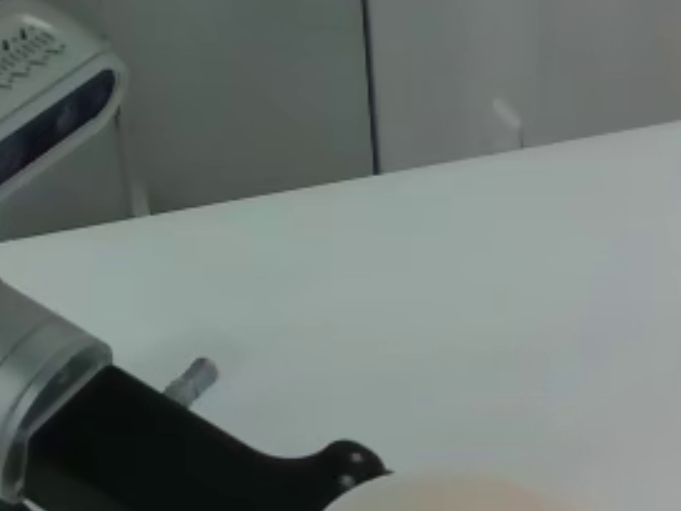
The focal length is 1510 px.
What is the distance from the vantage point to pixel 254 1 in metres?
1.98

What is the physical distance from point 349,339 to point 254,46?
1.37 meters

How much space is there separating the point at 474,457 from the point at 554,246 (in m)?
0.18

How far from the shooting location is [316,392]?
2.105 ft

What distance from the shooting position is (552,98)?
1.22 m

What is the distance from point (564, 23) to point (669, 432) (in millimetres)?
615

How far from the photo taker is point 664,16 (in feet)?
3.27

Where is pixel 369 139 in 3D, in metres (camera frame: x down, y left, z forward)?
(-0.159, -0.039, 2.084)

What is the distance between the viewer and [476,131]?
146.5 cm

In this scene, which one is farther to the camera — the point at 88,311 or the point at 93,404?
the point at 88,311

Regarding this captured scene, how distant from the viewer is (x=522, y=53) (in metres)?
1.28

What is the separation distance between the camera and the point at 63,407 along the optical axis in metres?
0.46

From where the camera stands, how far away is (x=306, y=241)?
76.9cm

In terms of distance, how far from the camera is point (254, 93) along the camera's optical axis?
2.04 metres

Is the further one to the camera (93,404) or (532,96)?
(532,96)

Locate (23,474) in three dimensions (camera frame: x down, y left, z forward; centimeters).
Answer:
(6.7, 9.7, 45.6)

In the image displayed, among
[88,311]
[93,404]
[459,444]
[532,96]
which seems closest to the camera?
[93,404]

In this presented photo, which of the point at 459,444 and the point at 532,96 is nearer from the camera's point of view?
the point at 459,444

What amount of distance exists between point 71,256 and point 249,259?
3.64 inches

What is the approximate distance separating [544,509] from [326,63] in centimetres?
165.7

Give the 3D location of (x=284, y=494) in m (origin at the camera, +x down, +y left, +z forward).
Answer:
(0.070, 0.016, 0.442)

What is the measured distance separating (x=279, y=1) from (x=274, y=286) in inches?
51.53

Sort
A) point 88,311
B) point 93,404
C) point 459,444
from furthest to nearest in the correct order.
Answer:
point 88,311 → point 459,444 → point 93,404
